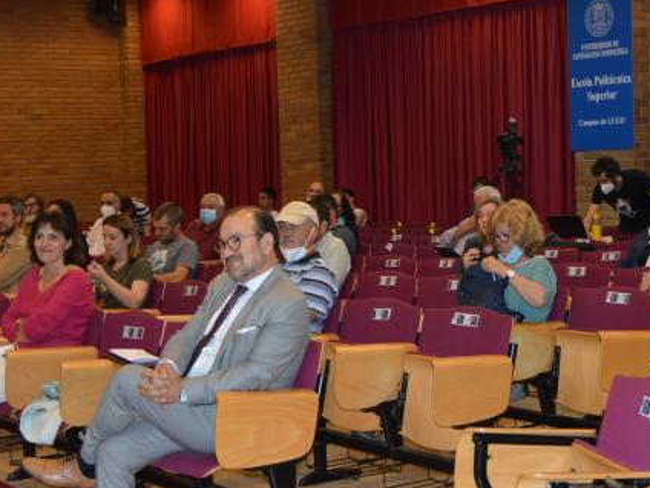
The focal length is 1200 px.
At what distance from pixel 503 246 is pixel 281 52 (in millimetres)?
10300

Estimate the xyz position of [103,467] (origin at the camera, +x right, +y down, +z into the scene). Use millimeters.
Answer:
(-757, 763, 4130)

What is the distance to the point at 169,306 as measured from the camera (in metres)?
6.53

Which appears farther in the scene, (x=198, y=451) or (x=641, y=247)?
(x=641, y=247)

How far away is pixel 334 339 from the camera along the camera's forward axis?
569cm

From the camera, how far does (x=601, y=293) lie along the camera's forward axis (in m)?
5.50

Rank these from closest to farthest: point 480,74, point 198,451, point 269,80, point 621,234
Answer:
point 198,451
point 621,234
point 480,74
point 269,80

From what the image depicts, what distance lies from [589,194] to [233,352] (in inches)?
319

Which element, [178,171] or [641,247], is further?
[178,171]

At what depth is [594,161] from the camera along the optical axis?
37.9ft

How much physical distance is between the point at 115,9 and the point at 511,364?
48.5 feet

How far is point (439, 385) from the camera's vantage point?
187 inches

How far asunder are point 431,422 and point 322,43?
10734 mm

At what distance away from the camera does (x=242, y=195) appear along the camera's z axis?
16926mm

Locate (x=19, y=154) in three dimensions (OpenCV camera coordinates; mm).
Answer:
(-4541, -1332, 17981)

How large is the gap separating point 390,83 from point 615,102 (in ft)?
11.8

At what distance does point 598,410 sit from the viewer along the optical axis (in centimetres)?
515

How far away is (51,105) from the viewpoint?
1833cm

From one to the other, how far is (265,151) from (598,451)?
43.9 feet

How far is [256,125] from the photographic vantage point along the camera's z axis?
16.6 metres

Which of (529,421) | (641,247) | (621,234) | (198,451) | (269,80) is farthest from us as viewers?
(269,80)

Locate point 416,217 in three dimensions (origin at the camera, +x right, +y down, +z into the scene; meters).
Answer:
(1.09, -0.32, 14.31)
